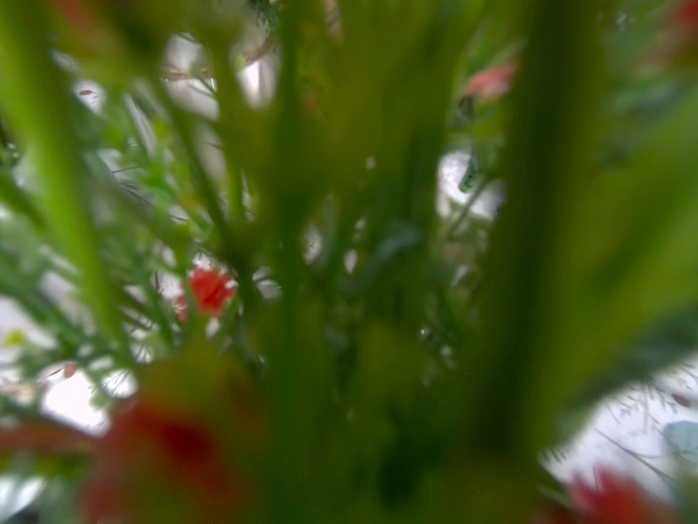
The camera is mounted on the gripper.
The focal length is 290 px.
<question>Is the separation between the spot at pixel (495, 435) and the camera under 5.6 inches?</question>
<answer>Yes</answer>
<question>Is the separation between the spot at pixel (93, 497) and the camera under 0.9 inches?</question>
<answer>No</answer>
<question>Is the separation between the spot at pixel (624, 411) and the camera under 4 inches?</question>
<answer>No</answer>
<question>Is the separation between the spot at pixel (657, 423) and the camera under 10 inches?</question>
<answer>Yes</answer>
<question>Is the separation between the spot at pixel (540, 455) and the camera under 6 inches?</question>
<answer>Yes</answer>
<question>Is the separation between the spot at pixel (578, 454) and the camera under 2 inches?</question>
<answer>No</answer>
